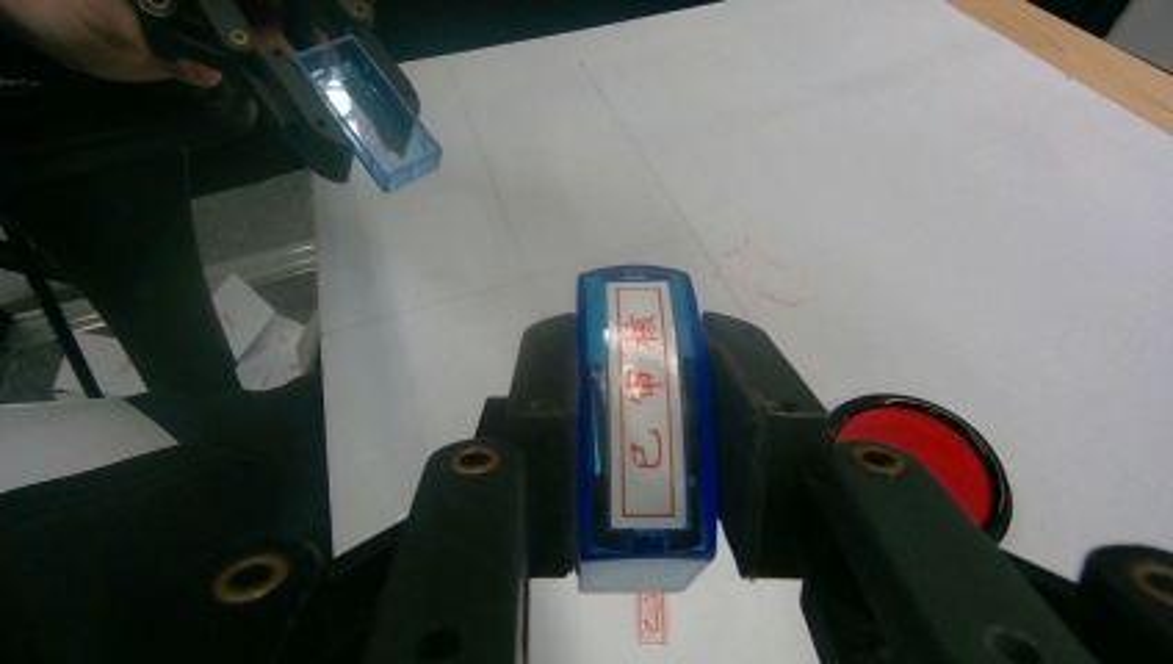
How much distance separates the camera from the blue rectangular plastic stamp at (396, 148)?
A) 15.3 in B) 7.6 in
B
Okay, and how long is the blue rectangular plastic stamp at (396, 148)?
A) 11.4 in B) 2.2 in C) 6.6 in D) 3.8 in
B
